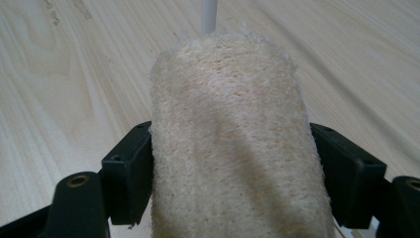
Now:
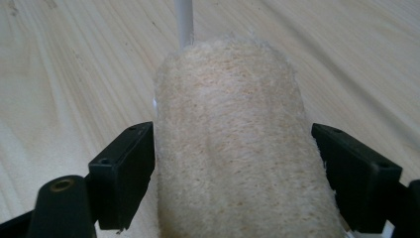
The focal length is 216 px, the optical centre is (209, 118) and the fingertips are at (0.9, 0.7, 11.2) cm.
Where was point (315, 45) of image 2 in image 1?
[315, 57]
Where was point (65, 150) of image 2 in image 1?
[100, 139]
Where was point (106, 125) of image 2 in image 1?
[134, 119]
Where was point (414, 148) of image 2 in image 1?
[400, 150]
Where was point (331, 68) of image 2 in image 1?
[329, 78]
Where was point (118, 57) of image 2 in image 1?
[144, 62]
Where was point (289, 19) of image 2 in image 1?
[293, 34]
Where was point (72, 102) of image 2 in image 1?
[105, 99]
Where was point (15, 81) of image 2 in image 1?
[57, 80]
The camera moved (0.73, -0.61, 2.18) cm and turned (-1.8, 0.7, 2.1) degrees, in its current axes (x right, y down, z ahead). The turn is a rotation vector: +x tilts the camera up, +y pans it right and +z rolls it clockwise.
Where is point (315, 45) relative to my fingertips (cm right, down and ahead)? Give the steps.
Same point in image 1: (315, 57)
Lens distortion: small
Without the rotation = (315, 57) rotated by (1.8, -0.7, -2.1) degrees = (310, 46)
Shift in x = 310 - 315 = -5 px, too small to triangulate
Depth ≈ 16.3 cm
Right of the camera = (x - centre x) × depth / focal length = (315 - 209) × 16.3 / 216 = 8.0 cm
Down from the camera = (y - centre y) × depth / focal length = (45 - 118) × 16.3 / 216 = -5.5 cm
From the fingertips = (right, down, depth) - fingertips = (8.0, -5.5, 16.3) - (0.9, 0.7, 11.2) = (7.1, -6.2, 5.1) cm
Between the fingers? no
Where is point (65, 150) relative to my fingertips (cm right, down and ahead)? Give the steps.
Same point in image 1: (100, 139)
Lens distortion: small
Without the rotation = (100, 139) rotated by (1.8, -0.7, -2.1) degrees = (98, 136)
Shift in x = 98 - 65 = 33 px
Pixels from centre = 98 - 209 = -111 px
Depth = (focal length × move right - pixels from centre × move ahead) / shift = (216 × 0.73 - (-111) × 2.18) / 33 = (157.68 - (-241.98)) / 33 = 399.66 / 33 = 12.1 cm
Right of the camera = (x - centre x) × depth / focal length = (65 - 209) × 12.1 / 216 = -8.1 cm
Down from the camera = (y - centre y) × depth / focal length = (150 - 118) × 12.1 / 216 = 1.8 cm
From the fingertips = (right, down, depth) - fingertips = (-8.1, 1.8, 12.1) - (0.9, 0.7, 11.2) = (-9.0, 1.1, 0.9) cm
Between the fingers? no
